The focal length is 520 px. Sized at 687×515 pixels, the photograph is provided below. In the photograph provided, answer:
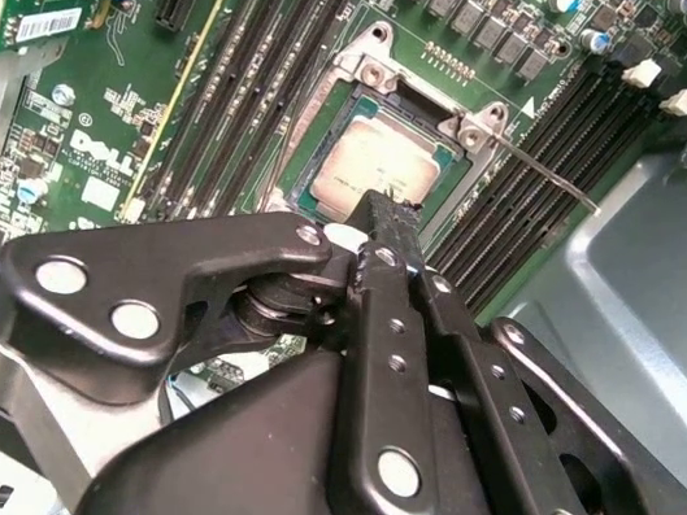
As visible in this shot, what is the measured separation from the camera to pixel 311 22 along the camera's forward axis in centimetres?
18.5

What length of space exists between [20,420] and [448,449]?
62 mm

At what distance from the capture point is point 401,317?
0.10 metres

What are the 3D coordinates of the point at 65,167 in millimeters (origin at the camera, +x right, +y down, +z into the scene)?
(-116, -37, 213)

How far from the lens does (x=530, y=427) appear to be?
0.08 metres

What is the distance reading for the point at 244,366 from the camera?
26.6 centimetres

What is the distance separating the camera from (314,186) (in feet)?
0.69

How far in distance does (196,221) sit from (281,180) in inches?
4.71

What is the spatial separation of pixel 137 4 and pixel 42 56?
0.04m

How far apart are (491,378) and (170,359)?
5.5 centimetres

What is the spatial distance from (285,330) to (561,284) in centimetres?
15.3

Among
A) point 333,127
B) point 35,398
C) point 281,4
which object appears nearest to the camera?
point 35,398

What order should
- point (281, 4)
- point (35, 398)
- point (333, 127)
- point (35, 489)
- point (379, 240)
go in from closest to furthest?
point (35, 398)
point (379, 240)
point (281, 4)
point (333, 127)
point (35, 489)

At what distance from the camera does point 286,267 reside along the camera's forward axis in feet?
0.34

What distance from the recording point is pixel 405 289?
0.11 m

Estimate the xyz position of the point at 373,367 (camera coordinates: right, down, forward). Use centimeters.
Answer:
(0.5, 1.7, 7.9)

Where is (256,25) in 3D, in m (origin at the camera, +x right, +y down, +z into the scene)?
(-0.032, -0.084, 0.185)

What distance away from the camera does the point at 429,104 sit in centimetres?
20.0

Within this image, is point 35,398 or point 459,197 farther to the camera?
point 459,197

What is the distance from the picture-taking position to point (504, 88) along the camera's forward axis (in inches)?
7.81

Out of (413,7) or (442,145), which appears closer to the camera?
(413,7)

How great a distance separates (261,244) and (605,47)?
160 millimetres

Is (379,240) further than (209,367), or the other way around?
(209,367)
